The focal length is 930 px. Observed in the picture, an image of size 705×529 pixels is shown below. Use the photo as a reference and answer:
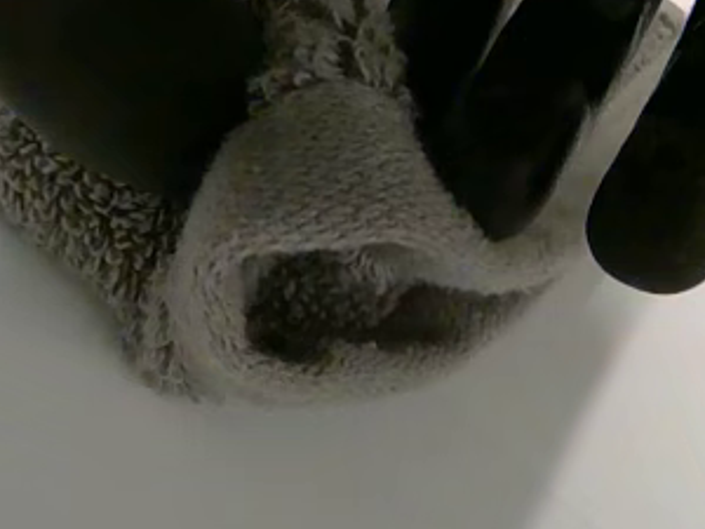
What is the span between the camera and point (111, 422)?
0.117m

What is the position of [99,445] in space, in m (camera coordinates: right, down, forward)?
(-0.031, 0.023, 0.115)

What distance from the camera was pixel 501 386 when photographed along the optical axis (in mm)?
150

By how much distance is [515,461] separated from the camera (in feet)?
0.471

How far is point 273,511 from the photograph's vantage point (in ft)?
0.395

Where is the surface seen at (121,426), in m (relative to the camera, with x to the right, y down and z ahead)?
(-0.029, 0.021, 0.117)

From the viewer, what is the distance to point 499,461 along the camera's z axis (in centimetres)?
14.2

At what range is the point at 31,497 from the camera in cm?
10.8

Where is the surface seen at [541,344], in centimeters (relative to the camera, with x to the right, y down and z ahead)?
(3.3, 1.4, 15.9)

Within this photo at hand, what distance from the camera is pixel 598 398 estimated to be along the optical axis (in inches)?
6.25

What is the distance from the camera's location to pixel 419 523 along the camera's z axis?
13.0 centimetres

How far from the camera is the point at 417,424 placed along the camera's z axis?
13.9cm
